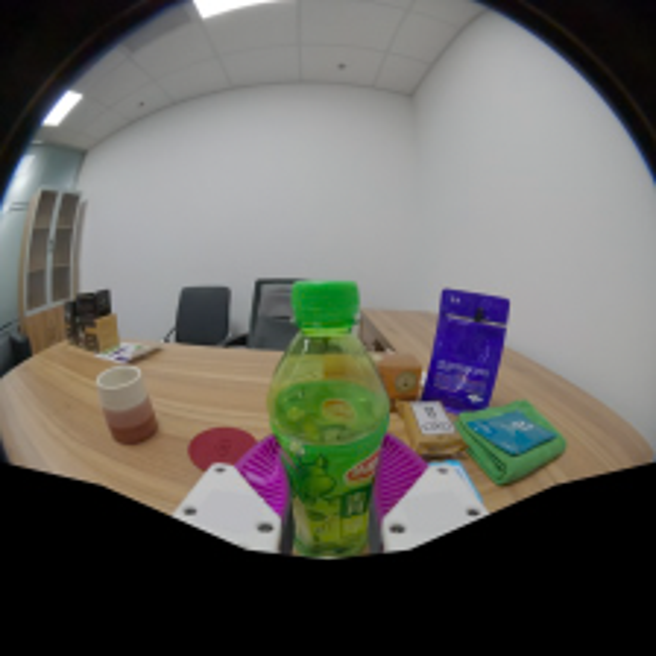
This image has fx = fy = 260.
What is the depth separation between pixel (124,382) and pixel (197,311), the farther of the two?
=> 1.15 metres
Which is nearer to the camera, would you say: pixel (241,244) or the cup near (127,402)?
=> The cup near (127,402)
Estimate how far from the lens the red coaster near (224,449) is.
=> 0.26 metres
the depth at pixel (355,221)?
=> 1.59 metres
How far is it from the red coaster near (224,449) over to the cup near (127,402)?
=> 0.13 metres
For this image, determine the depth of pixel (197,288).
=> 1.43 metres
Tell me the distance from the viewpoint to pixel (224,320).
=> 1.42 metres
